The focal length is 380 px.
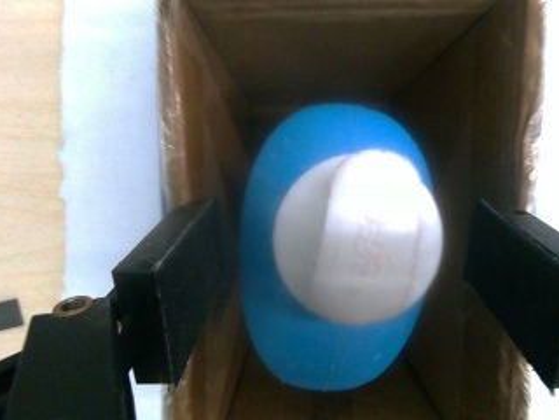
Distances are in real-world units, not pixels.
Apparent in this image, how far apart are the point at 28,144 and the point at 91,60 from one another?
81 millimetres

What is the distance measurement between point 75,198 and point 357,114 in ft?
0.836

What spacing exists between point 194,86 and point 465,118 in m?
0.090

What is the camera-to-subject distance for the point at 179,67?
104 mm

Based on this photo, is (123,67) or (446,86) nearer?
(446,86)

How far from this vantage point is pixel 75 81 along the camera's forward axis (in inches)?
10.88

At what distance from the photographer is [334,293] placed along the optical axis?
66 mm

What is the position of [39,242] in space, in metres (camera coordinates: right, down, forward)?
(-0.180, 0.024, 0.298)

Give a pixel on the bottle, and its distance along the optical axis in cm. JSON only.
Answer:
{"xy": [322, 349], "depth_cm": 8.3}

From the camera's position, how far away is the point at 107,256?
282 millimetres

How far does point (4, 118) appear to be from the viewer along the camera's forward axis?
0.296 meters

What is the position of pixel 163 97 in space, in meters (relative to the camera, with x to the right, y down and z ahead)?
(-0.030, -0.030, 0.102)

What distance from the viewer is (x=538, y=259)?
68 millimetres

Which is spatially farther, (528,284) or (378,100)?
(378,100)

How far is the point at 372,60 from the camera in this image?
0.144 metres

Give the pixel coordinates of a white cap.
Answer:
(357, 237)

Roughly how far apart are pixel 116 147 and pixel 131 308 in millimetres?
234

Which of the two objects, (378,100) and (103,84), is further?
(103,84)

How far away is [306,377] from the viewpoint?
0.285 feet

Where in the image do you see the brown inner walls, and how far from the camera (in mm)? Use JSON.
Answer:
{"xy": [462, 105], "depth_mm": 127}
